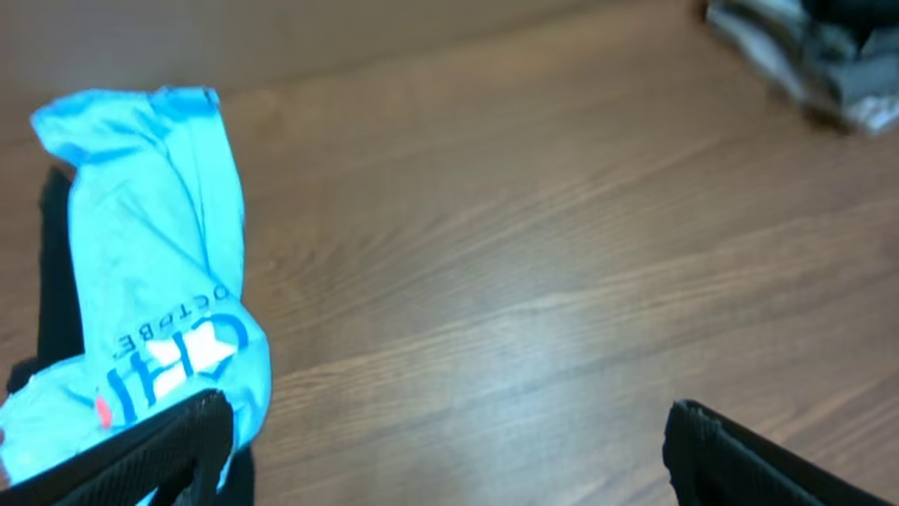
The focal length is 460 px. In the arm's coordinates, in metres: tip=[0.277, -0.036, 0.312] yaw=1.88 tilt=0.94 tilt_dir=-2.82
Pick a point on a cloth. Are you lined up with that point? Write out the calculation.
Cloth: pixel (176, 343)
Going straight down, the gripper lands at: (455, 472)
Gap right in the image ≈ -0.249 m
Gap up in the image ≈ 0.101 m
Image right, in the arm's axes = (cos(yaw), sin(yaw)) = (cos(1.88), sin(1.88)) = (-0.304, 0.953)
Image up, in the arm's axes = (-sin(yaw), cos(yaw)) = (-0.953, -0.304)
Move = gap right × image right + gap up × image up = -0.249 × (-0.304, 0.953) + 0.101 × (-0.953, -0.304) = (-0.021, -0.268) m
Target = tip + move = (0.277, -0.036) + (-0.021, -0.268) = (0.256, -0.304) m
Distance to move = √((-0.021)² + (-0.268)²) = 0.269 m
Lined up (within 0.02 m)? 0.269 ≥ 0.02, so no
